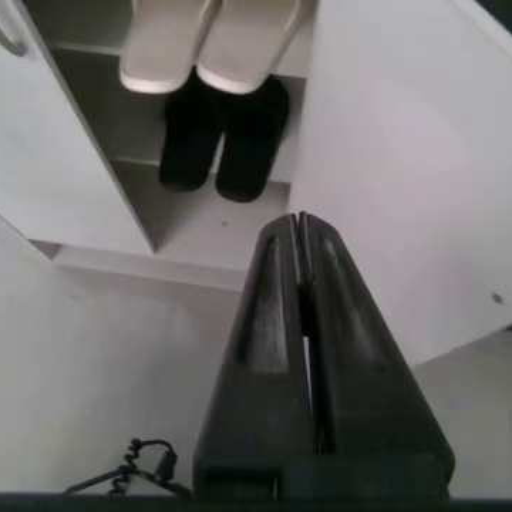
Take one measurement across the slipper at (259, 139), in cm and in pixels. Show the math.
Actual size ~ 8.2 cm
Endpoints: (225, 135), (280, 142)
Apparent size = sqrt((280 - 225)**2 + (142 - 135)**2) = 55 px
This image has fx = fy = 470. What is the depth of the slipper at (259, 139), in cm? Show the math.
Distance = focal length * actual size / apparent size = 470 * 8.2 / 55 = 70.1 cm
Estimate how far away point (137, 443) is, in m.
0.885
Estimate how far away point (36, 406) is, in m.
0.917
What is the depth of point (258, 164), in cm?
68.3
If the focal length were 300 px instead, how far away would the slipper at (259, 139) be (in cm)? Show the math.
Distance = focal length * actual size / apparent size = 300 * 8.2 / 55 = 44.7 cm
